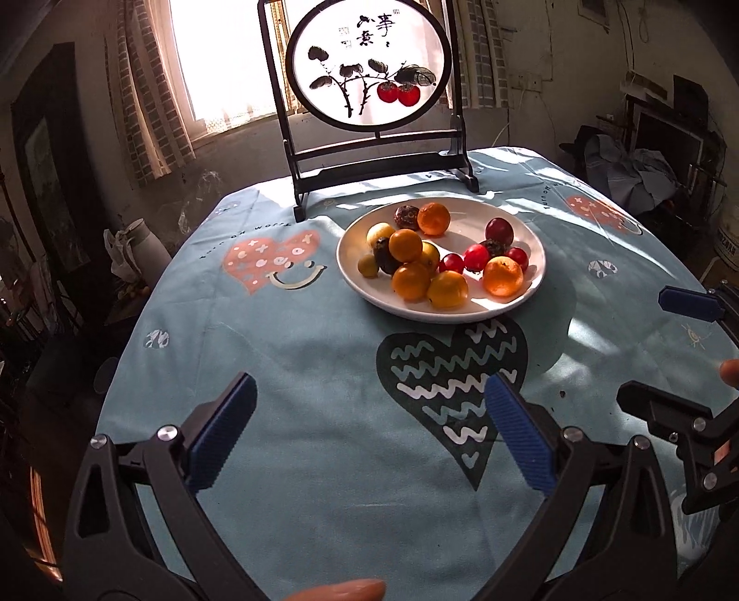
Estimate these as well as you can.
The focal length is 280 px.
please estimate depth for pixel (528, 255)
Answer: approx. 12.4 inches
Tell me if pixel (308, 405) is farther away than pixel (218, 85). Write 1 for yes and 0 for no.
Answer: 0
Any dark red plum in view? Write 1 for yes and 0 for no.
Answer: 1
Give a pixel on a white plate, and its distance along the optical axis in inches. (Use 'not visible' if it's out of view.)
Answer: (531, 249), 12.4 inches
